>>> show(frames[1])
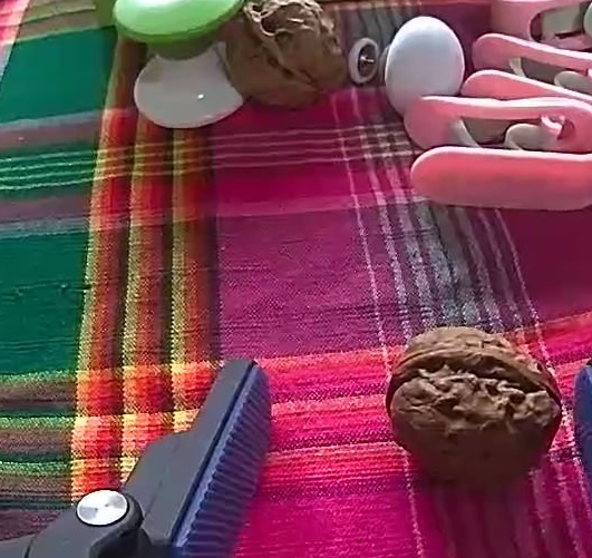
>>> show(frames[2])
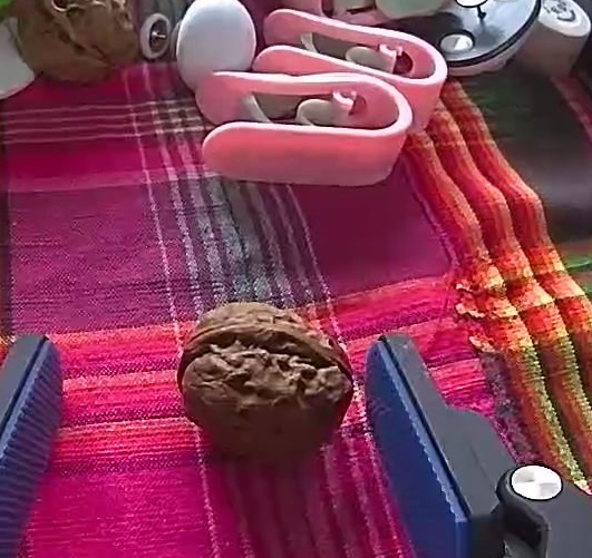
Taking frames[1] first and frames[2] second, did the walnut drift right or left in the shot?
left
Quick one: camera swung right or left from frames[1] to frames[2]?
right
